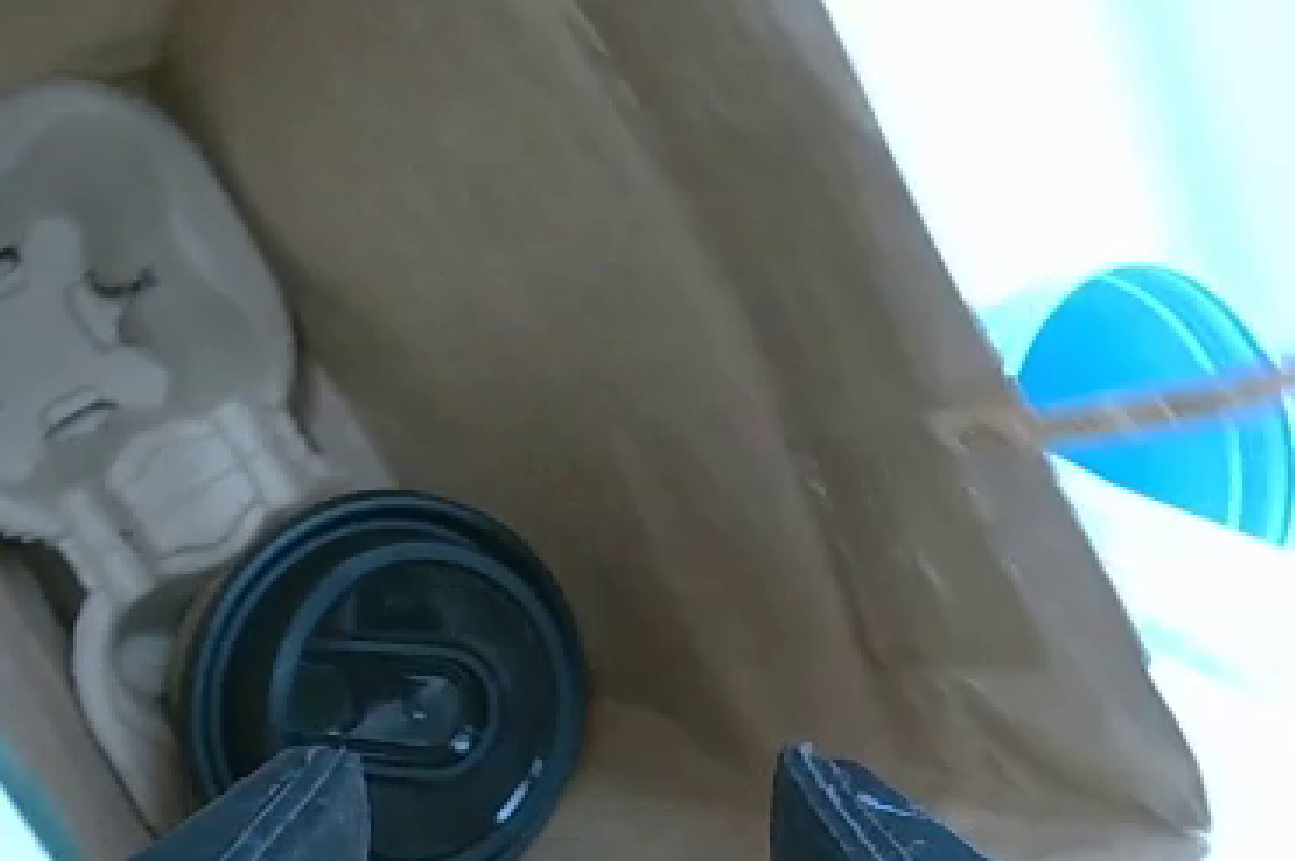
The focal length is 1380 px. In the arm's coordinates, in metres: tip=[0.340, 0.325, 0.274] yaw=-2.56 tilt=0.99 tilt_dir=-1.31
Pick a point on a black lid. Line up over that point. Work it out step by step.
Black lid: at (390, 698)
Where the gripper would land: (261, 676)
Offset right in the picture ≈ 0.027 m
Offset up in the picture ≈ -0.005 m
Picture right, in the arm's axes = (cos(yaw), sin(yaw)) = (cos(-2.56), sin(-2.56)) = (-0.836, -0.549)
Picture up, in the arm's axes = (-sin(yaw), cos(yaw)) = (0.549, -0.836)
Move = offset right × picture right + offset up × picture up = 0.027 × (-0.836, -0.549) + (-0.005) × (0.549, -0.836) = (-0.025, -0.011) m
Target = tip + move = (0.340, 0.325) + (-0.025, -0.011) = (0.315, 0.314) m
Length of the move = √((-0.025)² + (-0.011)²) = 0.027 m
Already lined up (within 0.02 m)? 0.027 ≥ 0.02, so no
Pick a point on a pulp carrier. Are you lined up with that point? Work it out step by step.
Pulp carrier: at (40, 348)
Where the gripper would land: (261, 676)
Offset right in the picture ≈ -0.031 m
Offset up in the picture ≈ 0.085 m
Picture right, in the arm's axes = (cos(yaw), sin(yaw)) = (cos(-2.56), sin(-2.56)) = (-0.836, -0.549)
Picture up, in the arm's axes = (-sin(yaw), cos(yaw)) = (0.549, -0.836)
Move = offset right × picture right + offset up × picture up = -0.031 × (-0.836, -0.549) + 0.085 × (0.549, -0.836) = (0.073, -0.054) m
Target = tip + move = (0.340, 0.325) + (0.073, -0.054) = (0.413, 0.271) m
Length of the move = √(0.073² + (-0.054)²) = 0.091 m
Lined up (within 0.02 m)? 0.091 ≥ 0.02, so no
